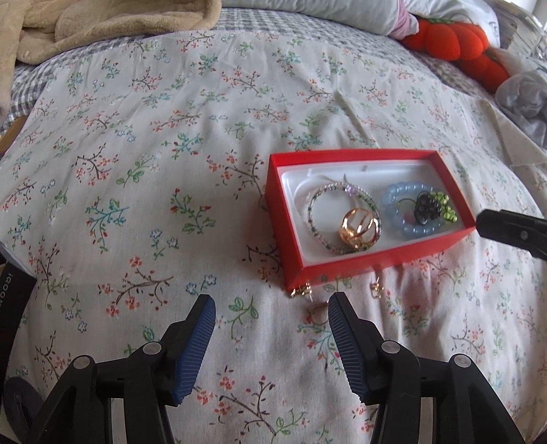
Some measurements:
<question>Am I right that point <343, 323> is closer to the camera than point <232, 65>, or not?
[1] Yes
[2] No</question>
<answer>[1]</answer>
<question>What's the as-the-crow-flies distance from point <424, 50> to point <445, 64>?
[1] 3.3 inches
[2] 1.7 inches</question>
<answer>[1]</answer>
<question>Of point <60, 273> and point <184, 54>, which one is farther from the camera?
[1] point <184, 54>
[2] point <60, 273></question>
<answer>[1]</answer>
